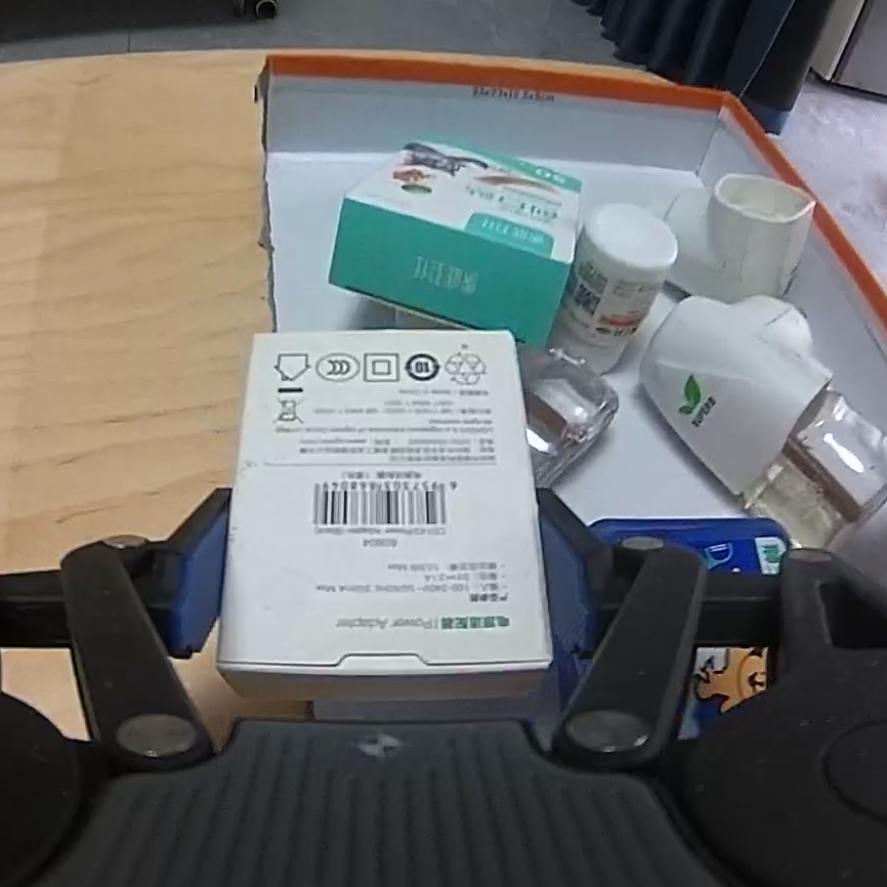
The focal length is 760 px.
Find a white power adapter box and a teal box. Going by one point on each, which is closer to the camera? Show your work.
White power adapter box: pixel (384, 505), depth ~ 13.4 cm
Teal box: pixel (461, 249), depth ~ 21.9 cm
Compare the depths: 13.4 < 21.9
Answer: white power adapter box
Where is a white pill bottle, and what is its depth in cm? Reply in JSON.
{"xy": [615, 275], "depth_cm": 23.3}
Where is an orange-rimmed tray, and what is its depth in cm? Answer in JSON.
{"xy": [871, 290], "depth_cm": 26.1}
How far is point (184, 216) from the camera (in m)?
0.30
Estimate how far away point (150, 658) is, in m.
0.07
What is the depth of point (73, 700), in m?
0.17
